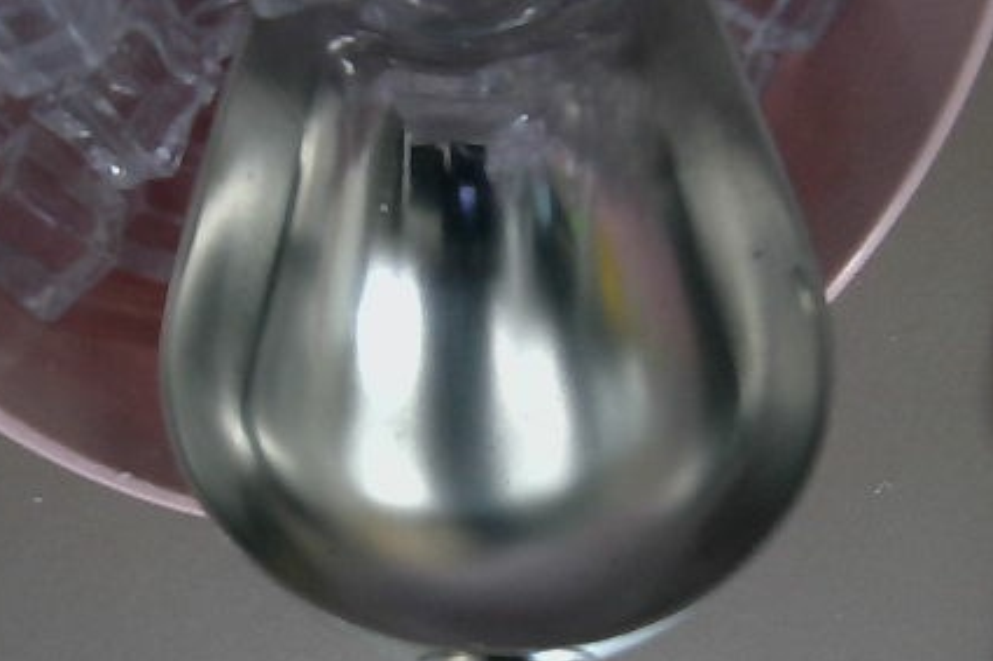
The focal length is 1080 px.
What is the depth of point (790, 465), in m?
0.132
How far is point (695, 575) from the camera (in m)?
0.125
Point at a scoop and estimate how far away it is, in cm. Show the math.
Location: (496, 379)
Edge pixels: (279, 579), (822, 398)
Size in pixels = √((822 - 279)² + (579 - 398)²) = 572 px
Real size ≈ 7.1 cm
Depth = focal length · real size / size in pixels = 1080 · 7.1 / 572 = 13.4 cm
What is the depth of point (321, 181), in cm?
13.6
